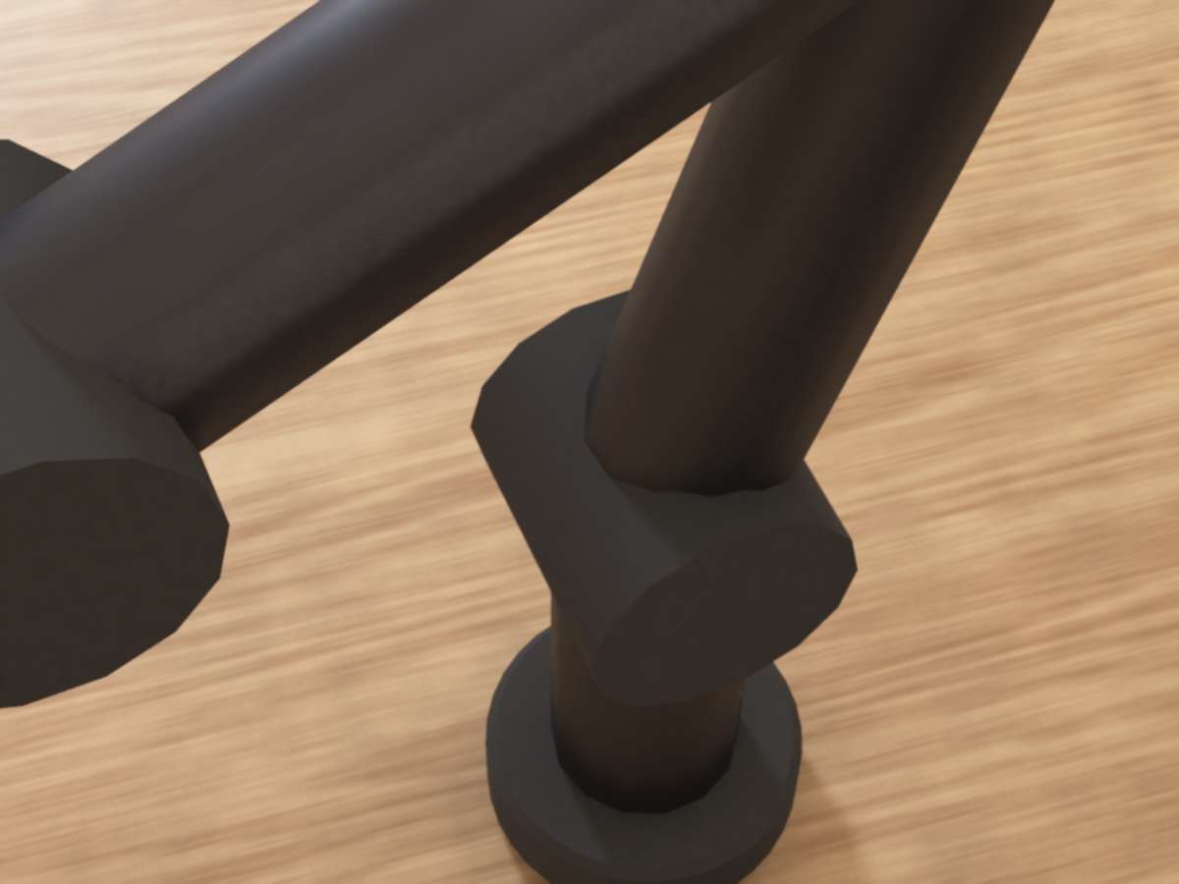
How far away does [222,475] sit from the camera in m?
1.01

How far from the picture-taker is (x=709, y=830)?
874 millimetres

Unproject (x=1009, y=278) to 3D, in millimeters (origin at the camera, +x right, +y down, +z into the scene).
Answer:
(195, -76, 1077)

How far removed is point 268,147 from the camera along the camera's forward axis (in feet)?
1.70

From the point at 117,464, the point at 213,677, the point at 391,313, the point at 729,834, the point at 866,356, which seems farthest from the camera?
the point at 866,356

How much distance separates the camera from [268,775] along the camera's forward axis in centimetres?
92.4

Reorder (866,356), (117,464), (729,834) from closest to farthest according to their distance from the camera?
(117,464) → (729,834) → (866,356)

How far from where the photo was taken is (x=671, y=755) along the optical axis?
0.84 metres

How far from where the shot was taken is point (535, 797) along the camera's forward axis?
88.1 centimetres

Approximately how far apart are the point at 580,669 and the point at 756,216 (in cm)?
22.9

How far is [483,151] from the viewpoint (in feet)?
1.71

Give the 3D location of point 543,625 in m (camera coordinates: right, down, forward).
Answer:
(-0.019, 0.076, 0.965)

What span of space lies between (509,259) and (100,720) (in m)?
0.29

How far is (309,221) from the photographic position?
0.52m

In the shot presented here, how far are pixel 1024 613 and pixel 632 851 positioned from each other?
0.21m

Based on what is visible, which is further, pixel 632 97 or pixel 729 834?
pixel 729 834

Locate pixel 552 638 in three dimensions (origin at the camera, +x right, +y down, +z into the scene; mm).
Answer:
(-13, 71, 835)

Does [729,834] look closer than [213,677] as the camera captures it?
Yes

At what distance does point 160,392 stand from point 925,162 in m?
0.22

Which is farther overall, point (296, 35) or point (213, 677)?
point (213, 677)

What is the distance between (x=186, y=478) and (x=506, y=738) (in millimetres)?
396

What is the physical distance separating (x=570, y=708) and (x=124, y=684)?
0.21 metres

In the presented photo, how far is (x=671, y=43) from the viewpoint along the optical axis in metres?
0.52
